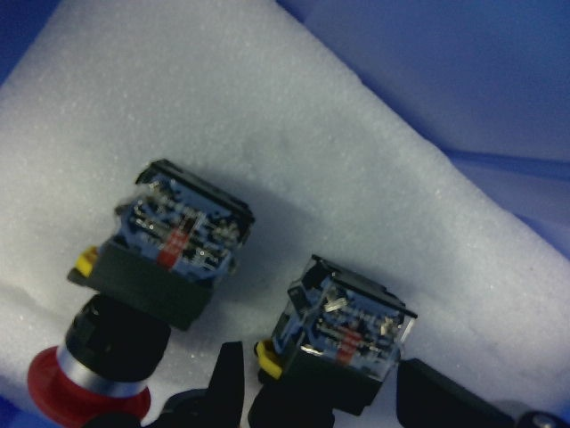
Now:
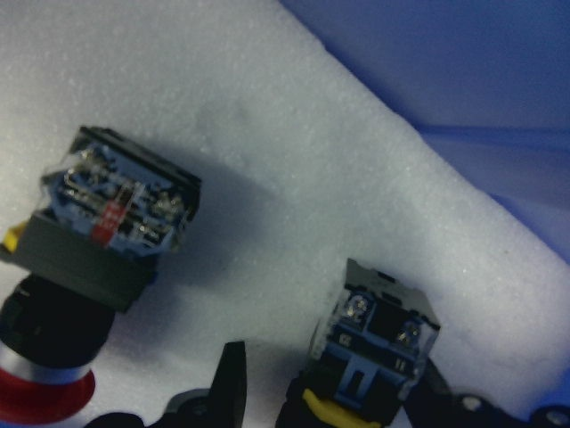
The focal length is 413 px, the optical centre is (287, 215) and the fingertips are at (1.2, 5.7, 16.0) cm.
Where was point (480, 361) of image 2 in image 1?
[507, 373]
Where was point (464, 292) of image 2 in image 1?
[491, 307]
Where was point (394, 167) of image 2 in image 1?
[425, 190]
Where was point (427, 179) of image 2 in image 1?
[457, 201]
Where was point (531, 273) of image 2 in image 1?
[555, 288]
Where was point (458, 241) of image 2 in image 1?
[485, 258]
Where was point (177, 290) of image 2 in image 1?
[223, 306]
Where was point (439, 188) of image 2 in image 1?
[467, 209]
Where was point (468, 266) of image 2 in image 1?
[495, 282]
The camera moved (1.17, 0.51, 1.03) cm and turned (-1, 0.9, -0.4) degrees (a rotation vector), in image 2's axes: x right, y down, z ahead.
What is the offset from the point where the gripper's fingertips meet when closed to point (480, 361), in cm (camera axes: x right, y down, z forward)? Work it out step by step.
Match in image 1: (507, 373)
Lens distortion: small
Without the rotation = (507, 373) rotated by (1, -0.9, 0.4) degrees = (496, 365)
Shift in x = 496 - 480 = 16 px
Pixels from centre = 496 - 287 = 209 px
Depth = (focal length × move right - pixels from centre × move ahead) / shift = (413 × 1.17 - 209 × 1.03) / 16 = (483.21 - 215.27) / 16 = 267.94 / 16 = 16.7 cm
Right of the camera = (x - centre x) × depth / focal length = (480 - 287) × 16.7 / 413 = 7.8 cm
Down from the camera = (y - centre y) × depth / focal length = (361 - 215) × 16.7 / 413 = 5.9 cm
Offset = (right, down, depth) - fingertips = (7.8, 5.9, 16.7) - (1.2, 5.7, 16.0) = (6.6, 0.2, 0.7) cm
Would the fingertips close on that exact spot? no
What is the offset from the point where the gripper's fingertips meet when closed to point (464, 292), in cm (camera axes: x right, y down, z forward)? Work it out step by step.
Match in image 1: (491, 307)
Lens distortion: small
Without the rotation = (491, 307) rotated by (1, -0.9, 0.4) degrees = (482, 300)
Shift in x = 482 - 464 = 18 px
Pixels from centre = 482 - 287 = 195 px
Depth = (focal length × move right - pixels from centre × move ahead) / shift = (413 × 1.17 - 195 × 1.03) / 18 = (483.21 - 200.85) / 18 = 282.36 / 18 = 15.7 cm
Right of the camera = (x - centre x) × depth / focal length = (464 - 287) × 15.7 / 413 = 6.7 cm
Down from the camera = (y - centre y) × depth / focal length = (292 - 215) × 15.7 / 413 = 2.9 cm
Offset = (right, down, depth) - fingertips = (6.7, 2.9, 15.7) - (1.2, 5.7, 16.0) = (5.5, -2.8, -0.3) cm
Would the fingertips close on that exact spot? no
